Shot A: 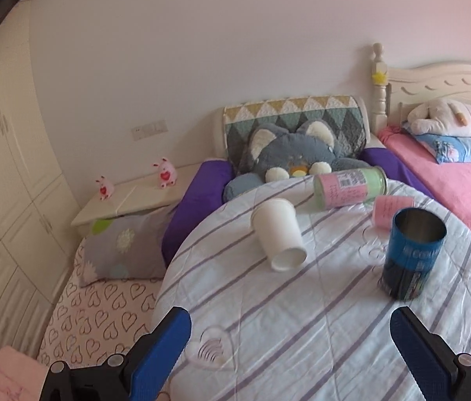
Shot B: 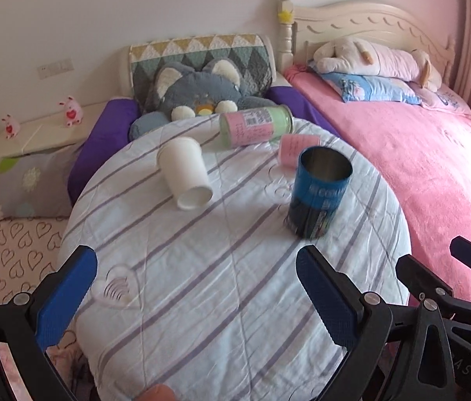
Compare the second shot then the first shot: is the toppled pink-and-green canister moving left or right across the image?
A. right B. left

A

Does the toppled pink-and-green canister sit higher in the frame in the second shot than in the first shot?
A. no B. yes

B

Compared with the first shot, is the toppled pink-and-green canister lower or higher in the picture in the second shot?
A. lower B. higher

B

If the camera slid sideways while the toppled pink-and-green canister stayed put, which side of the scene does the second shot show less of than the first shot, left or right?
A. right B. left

B

